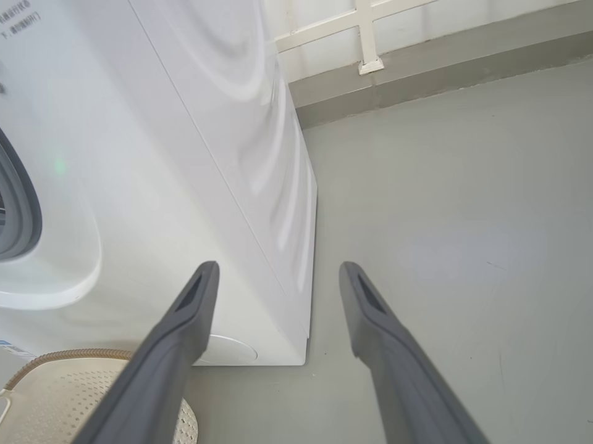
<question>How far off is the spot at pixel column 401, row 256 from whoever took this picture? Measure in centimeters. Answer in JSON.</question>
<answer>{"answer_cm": 50}</answer>
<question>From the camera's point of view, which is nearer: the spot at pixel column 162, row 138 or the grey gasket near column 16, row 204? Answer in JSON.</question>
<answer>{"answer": "spot at pixel column 162, row 138"}</answer>
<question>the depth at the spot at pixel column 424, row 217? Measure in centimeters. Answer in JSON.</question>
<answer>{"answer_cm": 54}</answer>
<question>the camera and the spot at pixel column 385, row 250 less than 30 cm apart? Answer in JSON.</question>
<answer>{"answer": false}</answer>
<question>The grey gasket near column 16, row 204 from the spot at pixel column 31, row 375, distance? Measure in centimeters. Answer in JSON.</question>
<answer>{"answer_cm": 30}</answer>
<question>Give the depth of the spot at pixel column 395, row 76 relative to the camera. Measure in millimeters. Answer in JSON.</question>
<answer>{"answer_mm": 789}</answer>
